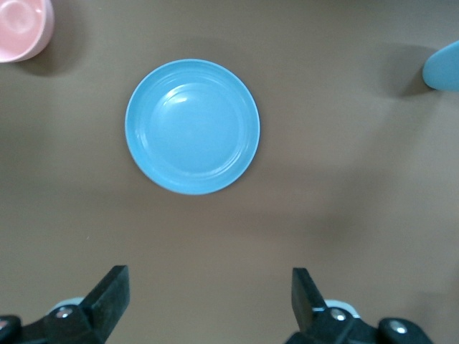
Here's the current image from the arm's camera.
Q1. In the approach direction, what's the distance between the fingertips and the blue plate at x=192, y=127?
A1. 279 mm.

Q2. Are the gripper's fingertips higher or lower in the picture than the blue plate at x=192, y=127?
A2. Lower.

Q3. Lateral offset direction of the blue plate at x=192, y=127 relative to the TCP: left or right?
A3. Left.

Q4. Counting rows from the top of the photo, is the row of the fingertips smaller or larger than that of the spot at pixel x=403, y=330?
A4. Smaller.

